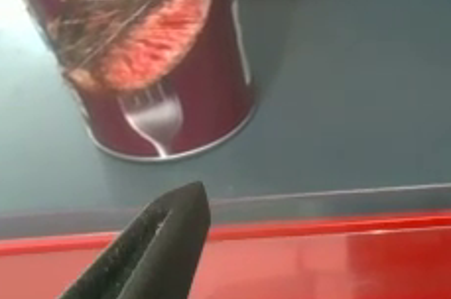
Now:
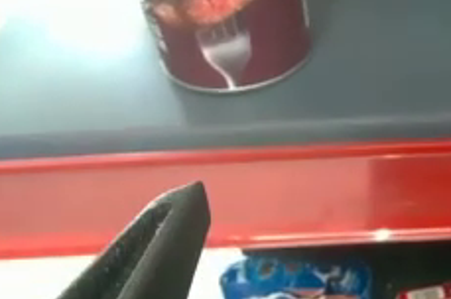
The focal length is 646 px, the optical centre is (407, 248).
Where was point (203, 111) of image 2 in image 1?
[134, 184]
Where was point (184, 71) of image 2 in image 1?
[109, 139]
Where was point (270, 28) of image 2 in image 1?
[204, 91]
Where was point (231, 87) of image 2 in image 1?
[163, 155]
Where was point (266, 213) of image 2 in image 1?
[205, 298]
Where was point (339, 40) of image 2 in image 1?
[286, 95]
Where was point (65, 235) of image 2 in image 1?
out of view
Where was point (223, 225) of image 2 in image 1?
out of view
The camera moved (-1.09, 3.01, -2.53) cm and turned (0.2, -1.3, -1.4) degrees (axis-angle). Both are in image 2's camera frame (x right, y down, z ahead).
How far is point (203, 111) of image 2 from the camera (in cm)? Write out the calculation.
Same point in image 1: (134, 184)
Lens distortion: small
Corrected for the turn = (134, 184) rotated by (-0.2, 1.3, 1.4) degrees = (153, 180)
Shift in y = 180 - 111 = 69 px
Pixels from centre = 180 - 248 = -68 px
Depth = (focal length * move down - pixels from centre * move ahead) / shift = (646 * 3.01 - (-68) * (-2.53)) / 69 = (1944.46 - 172.04) / 69 = 1772.42 / 69 = 25.7 cm
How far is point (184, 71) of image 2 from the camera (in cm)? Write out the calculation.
Same point in image 1: (109, 139)
Lens distortion: small
Corrected for the turn = (109, 139) rotated by (-0.2, 1.3, 1.4) degrees = (129, 135)
Shift in y = 135 - 71 = 64 px
Pixels from centre = 135 - 248 = -113 px
Depth = (focal length * move down - pixels from centre * move ahead) / shift = (646 * 3.01 - (-113) * (-2.53)) / 64 = (1944.46 - 285.89) / 64 = 1658.57 / 64 = 25.9 cm
